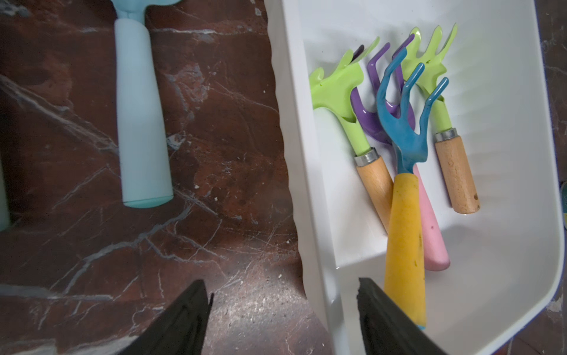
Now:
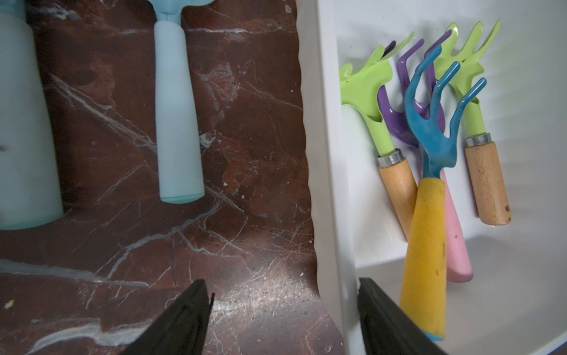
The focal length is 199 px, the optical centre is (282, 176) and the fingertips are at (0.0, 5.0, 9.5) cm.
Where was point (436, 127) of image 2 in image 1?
[407, 124]
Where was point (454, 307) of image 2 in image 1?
[433, 295]
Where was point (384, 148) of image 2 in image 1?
[360, 147]
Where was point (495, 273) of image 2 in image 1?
[470, 259]
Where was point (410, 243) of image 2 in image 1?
[389, 237]
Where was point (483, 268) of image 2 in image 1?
[459, 256]
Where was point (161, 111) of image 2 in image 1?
[123, 112]
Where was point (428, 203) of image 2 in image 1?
[404, 197]
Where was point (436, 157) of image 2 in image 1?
[408, 153]
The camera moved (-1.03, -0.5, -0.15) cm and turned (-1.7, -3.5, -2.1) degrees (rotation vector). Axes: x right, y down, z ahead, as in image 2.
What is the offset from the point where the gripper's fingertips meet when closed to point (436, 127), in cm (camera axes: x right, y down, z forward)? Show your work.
Same point in image 1: (407, 124)
Lens distortion: small
Without the rotation = (407, 124) rotated by (1.7, 3.5, 2.1) degrees = (428, 120)
Parallax in x = 428 - 436 = -8 px, too small to triangulate
Estimated depth: about 18.3 cm
Right of the camera: about 14.2 cm
Down from the camera: about -4.3 cm
From the fingertips = (right, down, depth) - fingertips = (14.2, -4.3, 18.3) - (0.0, 5.0, 9.5) = (14.2, -9.3, 8.8) cm
If I closed now, would that point be between the fingertips? no
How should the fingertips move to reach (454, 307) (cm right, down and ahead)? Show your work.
Same point in image 1: (433, 295)
Lens distortion: small
Without the rotation = (433, 295) rotated by (1.7, 3.5, 2.1) degrees = (445, 299)
Parallax in x = 445 - 454 = -9 px, too small to triangulate
Estimated depth: about 17.1 cm
Right of the camera: about 14.9 cm
Down from the camera: about 10.6 cm
From the fingertips = (right, down, depth) - fingertips = (14.9, 10.6, 17.1) - (0.0, 5.0, 9.5) = (14.9, 5.6, 7.6) cm
If I closed now, would that point be between the fingertips? no
